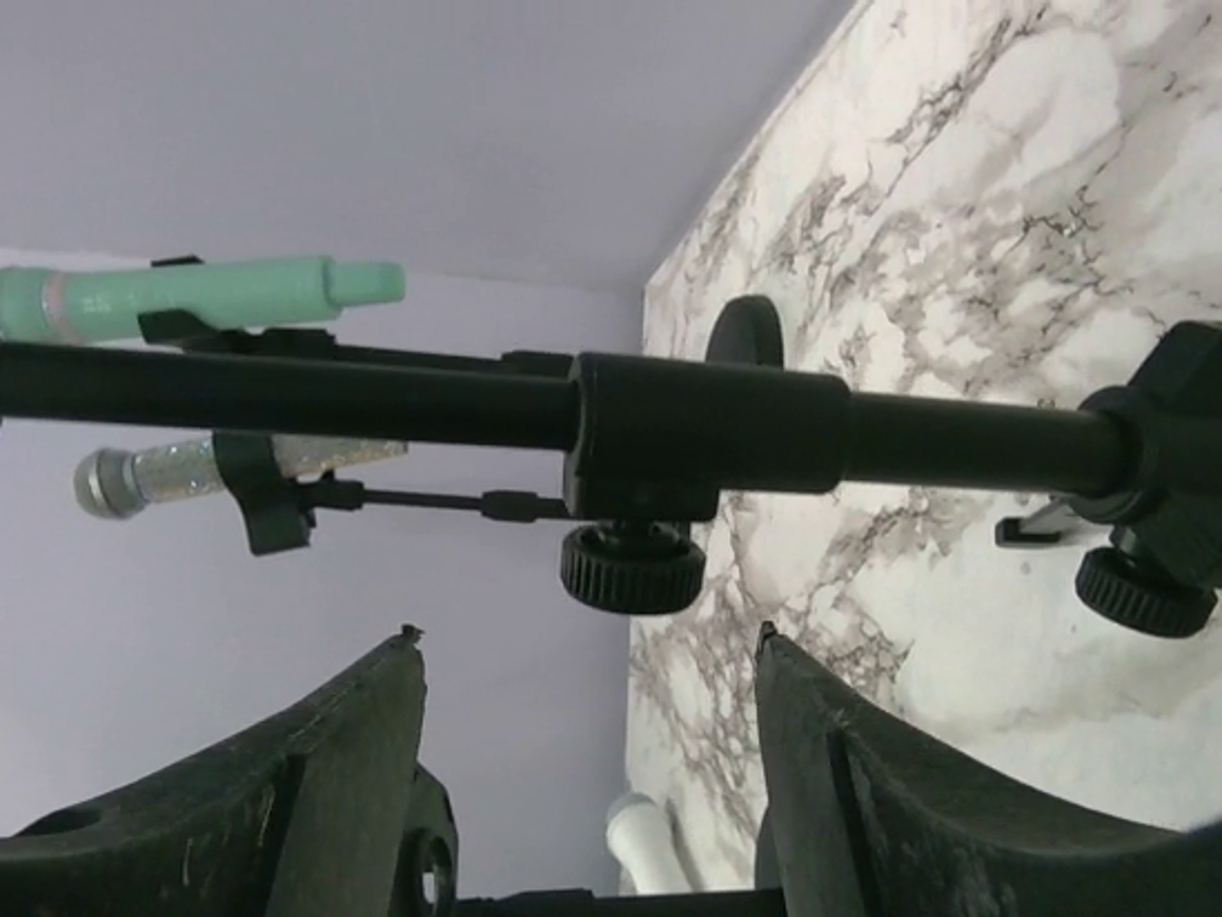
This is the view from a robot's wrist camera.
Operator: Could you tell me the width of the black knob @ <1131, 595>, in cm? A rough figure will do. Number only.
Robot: 1
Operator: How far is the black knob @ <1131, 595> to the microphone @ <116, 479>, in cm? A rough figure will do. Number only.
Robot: 63
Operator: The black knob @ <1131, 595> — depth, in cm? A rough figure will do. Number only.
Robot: 14
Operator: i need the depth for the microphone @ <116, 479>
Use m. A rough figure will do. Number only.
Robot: 0.60
